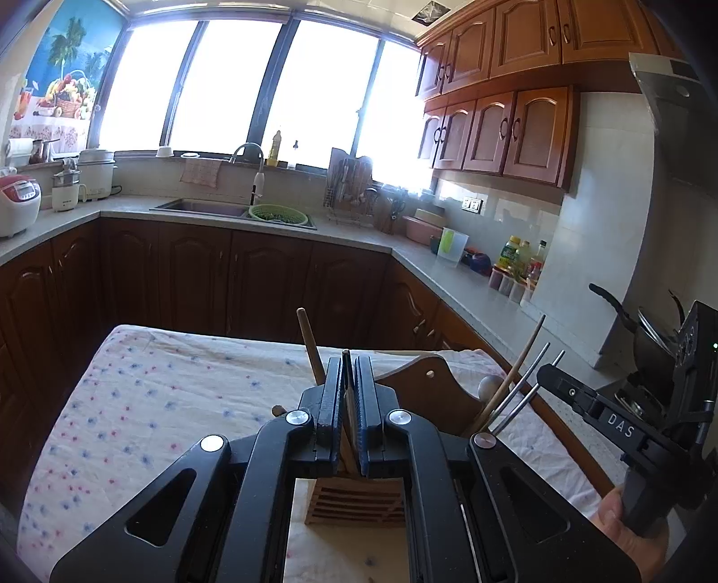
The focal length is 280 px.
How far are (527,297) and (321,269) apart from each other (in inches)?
34.27

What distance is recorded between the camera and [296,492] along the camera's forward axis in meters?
0.235

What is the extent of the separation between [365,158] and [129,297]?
4.966ft

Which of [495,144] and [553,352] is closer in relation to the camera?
[553,352]

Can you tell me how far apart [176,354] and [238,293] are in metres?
0.863

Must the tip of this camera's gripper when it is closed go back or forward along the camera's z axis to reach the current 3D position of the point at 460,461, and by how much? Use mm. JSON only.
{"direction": "back", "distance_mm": 67}

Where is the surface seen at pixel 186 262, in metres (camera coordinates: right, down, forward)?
(-0.705, -0.141, 1.081)

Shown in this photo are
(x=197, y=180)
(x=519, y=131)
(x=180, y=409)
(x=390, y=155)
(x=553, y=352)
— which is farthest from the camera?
(x=390, y=155)

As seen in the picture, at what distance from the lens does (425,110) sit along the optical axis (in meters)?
1.518

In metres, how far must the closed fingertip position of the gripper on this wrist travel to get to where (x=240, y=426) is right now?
0.245

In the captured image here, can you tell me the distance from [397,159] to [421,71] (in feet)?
2.293

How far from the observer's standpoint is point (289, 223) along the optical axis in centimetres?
126.4

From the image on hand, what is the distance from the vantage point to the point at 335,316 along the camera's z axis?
53.04 inches

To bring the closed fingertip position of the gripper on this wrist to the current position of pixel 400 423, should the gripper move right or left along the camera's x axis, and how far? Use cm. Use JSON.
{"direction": "right", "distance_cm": 1.7}

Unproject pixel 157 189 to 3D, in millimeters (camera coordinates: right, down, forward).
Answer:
(-1173, -653, 1352)

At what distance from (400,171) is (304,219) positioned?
90.7 cm

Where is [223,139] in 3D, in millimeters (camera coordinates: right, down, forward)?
(-809, -1029, 1507)

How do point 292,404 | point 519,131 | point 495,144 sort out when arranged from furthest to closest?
point 495,144 > point 519,131 > point 292,404

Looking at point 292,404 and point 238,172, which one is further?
point 238,172

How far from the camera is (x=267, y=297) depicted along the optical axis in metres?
1.237

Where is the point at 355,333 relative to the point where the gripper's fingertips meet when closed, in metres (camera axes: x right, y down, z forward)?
(0.052, 0.167, 1.279)

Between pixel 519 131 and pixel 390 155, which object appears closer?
pixel 519 131

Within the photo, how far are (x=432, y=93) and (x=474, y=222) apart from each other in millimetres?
825

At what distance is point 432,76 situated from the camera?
4.044ft

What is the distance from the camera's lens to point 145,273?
1047mm

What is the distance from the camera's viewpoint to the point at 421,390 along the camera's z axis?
207 millimetres

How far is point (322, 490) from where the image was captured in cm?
16.8
